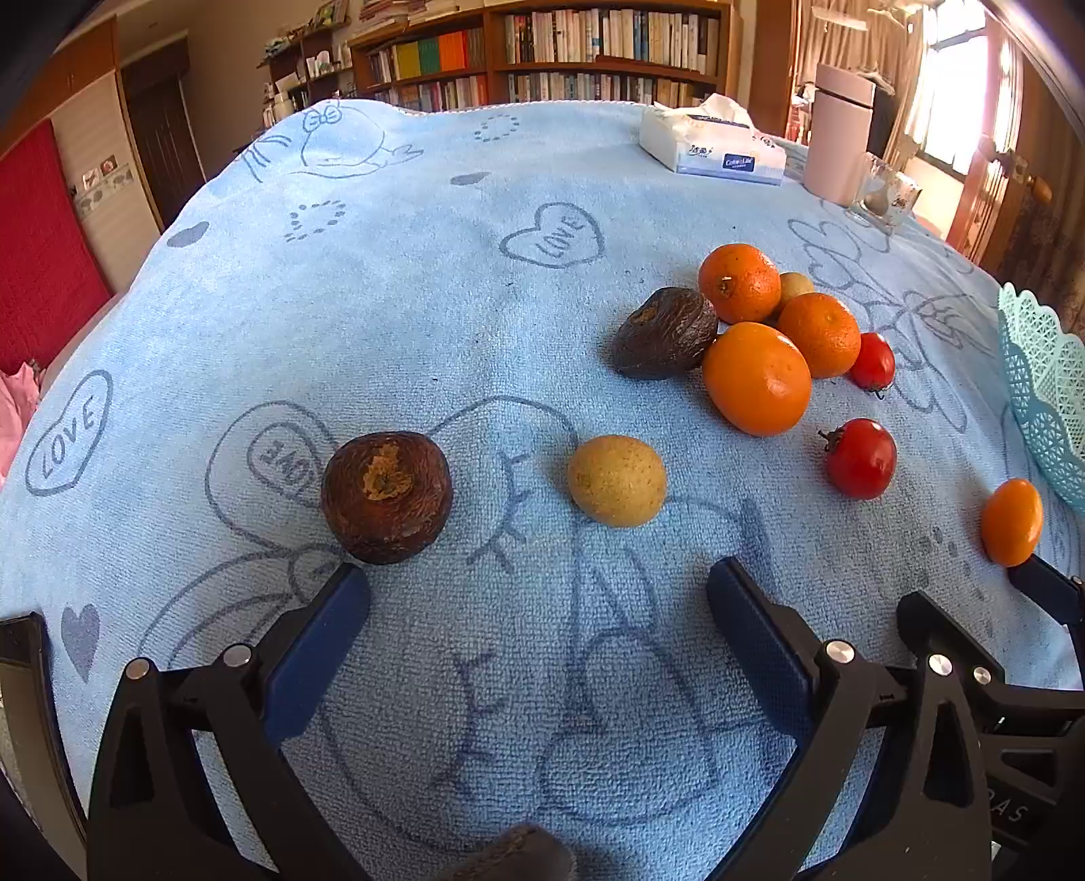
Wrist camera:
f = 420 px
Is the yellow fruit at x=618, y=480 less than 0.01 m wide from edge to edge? No
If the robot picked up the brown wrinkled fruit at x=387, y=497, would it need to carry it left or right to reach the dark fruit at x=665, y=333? Right
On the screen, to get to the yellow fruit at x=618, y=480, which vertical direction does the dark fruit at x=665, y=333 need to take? Down
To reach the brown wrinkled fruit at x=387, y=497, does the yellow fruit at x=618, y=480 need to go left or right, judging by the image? Left
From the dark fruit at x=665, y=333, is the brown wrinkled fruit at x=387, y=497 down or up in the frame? Down
